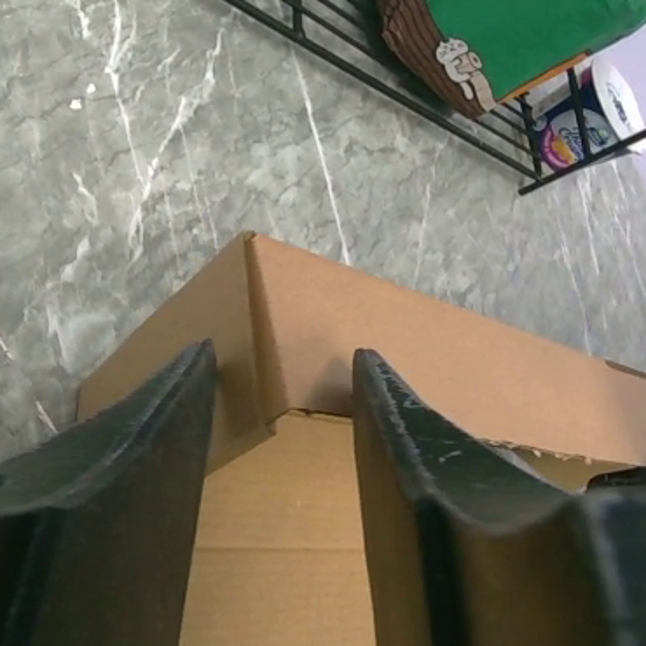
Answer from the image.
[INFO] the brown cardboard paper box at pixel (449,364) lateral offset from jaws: right 1.7 inches
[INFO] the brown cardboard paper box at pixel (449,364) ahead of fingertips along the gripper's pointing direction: 0.8 inches
